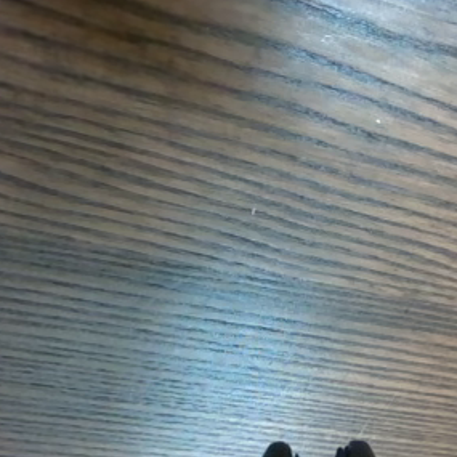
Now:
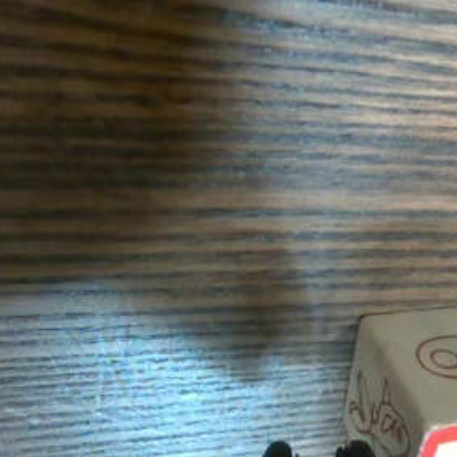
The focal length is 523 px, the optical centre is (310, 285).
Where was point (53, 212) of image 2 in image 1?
[389, 337]
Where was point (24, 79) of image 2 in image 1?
[407, 283]
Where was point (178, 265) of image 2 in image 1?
[430, 371]
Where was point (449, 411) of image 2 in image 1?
out of view
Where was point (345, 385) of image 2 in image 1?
out of view
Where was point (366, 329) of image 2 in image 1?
out of view
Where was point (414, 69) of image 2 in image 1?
out of view
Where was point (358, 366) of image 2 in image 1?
out of view
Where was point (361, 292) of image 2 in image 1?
out of view
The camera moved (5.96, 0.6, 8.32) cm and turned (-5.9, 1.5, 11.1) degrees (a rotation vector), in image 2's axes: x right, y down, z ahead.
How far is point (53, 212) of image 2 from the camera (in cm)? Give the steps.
In image 1: (389, 337)
Lens distortion: small
With the camera's turn undone = (389, 337) rotated by (5.9, -1.5, -11.1) degrees = (378, 268)
Shift in x = 378 - 53 = 325 px
Pixels from centre = 378 - 310 = 68 px
Depth = (focal length * move right - pixels from centre * move ahead) / shift = (523 * 5.96 - 68 * 8.32) / 325 = (3117.08 - 565.76) / 325 = 2551.32 / 325 = 7.9 cm
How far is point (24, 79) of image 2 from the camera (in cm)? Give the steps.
In image 1: (407, 283)
Lens distortion: small
With the camera's turn undone = (407, 283) rotated by (5.9, -1.5, -11.1) degrees = (386, 212)
Shift in x = 386 - 24 = 362 px
Pixels from centre = 386 - 310 = 76 px
Depth = (focal length * move right - pixels from centre * move ahead) / shift = (523 * 5.96 - 76 * 8.32) / 362 = (3117.08 - 632.32) / 362 = 2484.76 / 362 = 6.9 cm
